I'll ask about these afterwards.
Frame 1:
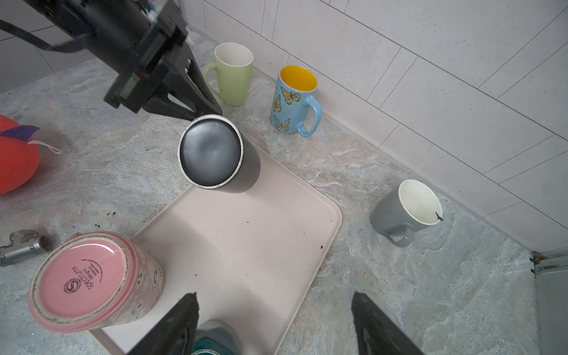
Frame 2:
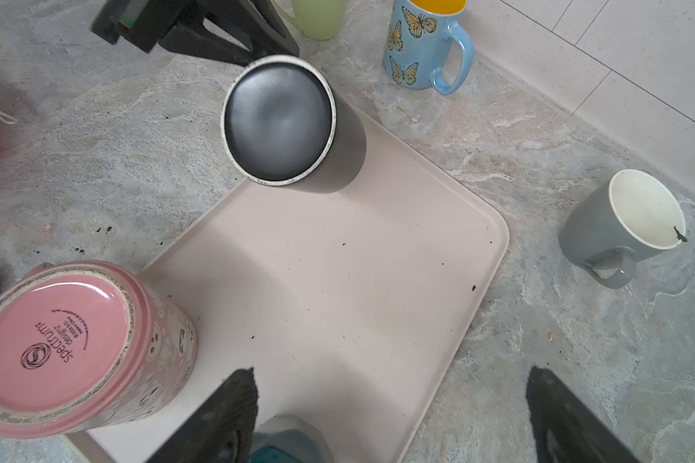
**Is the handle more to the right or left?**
right

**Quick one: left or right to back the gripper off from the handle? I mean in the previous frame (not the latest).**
left

